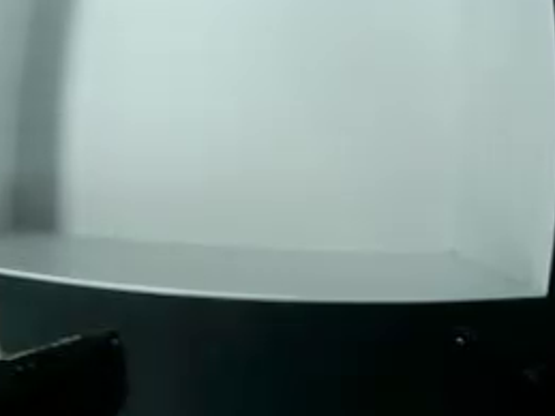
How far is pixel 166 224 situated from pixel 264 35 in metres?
0.166

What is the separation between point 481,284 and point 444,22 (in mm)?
219

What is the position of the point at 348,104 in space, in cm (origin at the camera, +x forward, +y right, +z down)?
(33.9, 5.4, -8.0)

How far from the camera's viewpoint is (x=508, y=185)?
25.4cm

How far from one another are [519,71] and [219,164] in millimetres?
223

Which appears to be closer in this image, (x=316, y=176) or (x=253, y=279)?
(x=253, y=279)

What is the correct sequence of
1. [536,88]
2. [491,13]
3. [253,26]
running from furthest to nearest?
[253,26] > [491,13] > [536,88]

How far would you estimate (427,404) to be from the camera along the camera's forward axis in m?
0.358

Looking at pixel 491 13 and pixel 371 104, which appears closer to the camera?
pixel 491 13

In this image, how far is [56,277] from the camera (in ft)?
0.683

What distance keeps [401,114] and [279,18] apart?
0.402 feet

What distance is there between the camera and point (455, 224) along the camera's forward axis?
1.137 ft

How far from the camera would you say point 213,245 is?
348 mm

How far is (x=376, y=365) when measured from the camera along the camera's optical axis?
355 mm

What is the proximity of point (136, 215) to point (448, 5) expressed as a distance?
30.9 centimetres

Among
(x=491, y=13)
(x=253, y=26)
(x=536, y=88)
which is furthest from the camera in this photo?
(x=253, y=26)

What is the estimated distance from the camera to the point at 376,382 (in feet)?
1.167

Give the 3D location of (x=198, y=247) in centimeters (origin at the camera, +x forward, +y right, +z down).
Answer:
(33.8, -6.0, 3.0)

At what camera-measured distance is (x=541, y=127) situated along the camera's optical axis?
0.706 ft

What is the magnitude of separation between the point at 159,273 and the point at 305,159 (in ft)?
0.490

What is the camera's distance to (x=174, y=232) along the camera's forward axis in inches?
13.69

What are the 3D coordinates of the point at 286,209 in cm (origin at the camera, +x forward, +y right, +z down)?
(34.6, 0.7, 0.1)

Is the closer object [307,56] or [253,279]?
[253,279]
